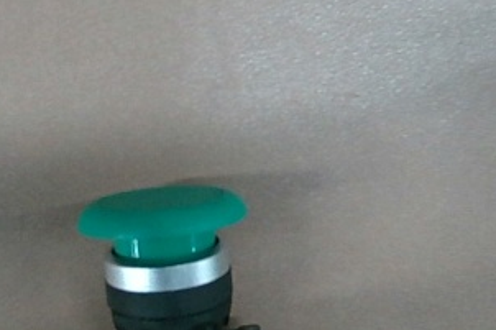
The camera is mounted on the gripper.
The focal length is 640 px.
Could you estimate how far the green-capped button @ x=163, y=225 is from the camera?
=> About 13 centimeters
How long is the green-capped button @ x=163, y=225 please?
=> About 3 centimeters
